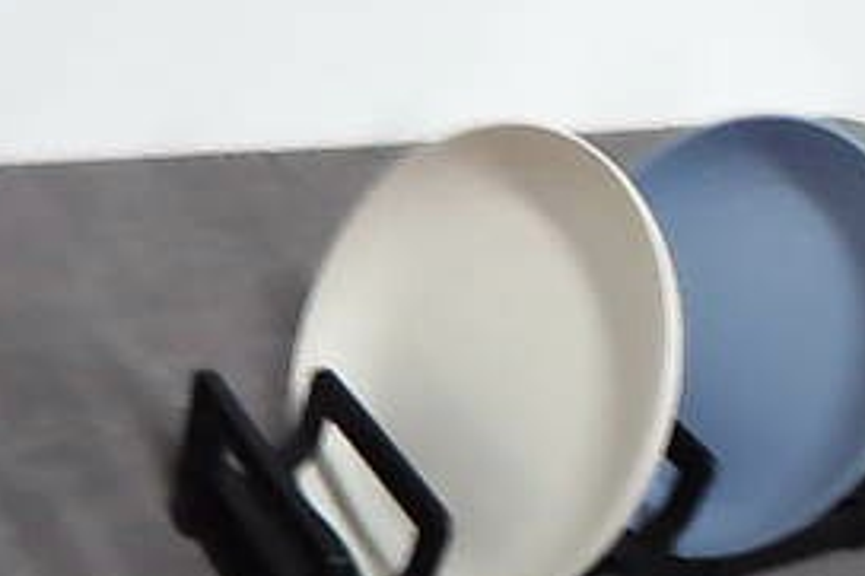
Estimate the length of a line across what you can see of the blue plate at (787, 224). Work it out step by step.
Real size: about 18.2 cm
Edge pixels: (769, 119), (814, 518)
Size in pixels = sqrt((814 - 769)^2 + (518 - 119)^2) = 402 px
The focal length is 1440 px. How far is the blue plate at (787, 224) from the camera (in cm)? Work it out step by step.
Distance from the camera = focal length * real size / size in pixels = 1440 * 18.2 / 402 = 65.2 cm
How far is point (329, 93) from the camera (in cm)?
91.4
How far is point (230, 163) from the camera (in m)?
0.879
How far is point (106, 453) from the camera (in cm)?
64.2
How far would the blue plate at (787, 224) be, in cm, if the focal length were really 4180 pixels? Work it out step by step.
Distance from the camera = focal length * real size / size in pixels = 4180 * 18.2 / 402 = 189.2 cm
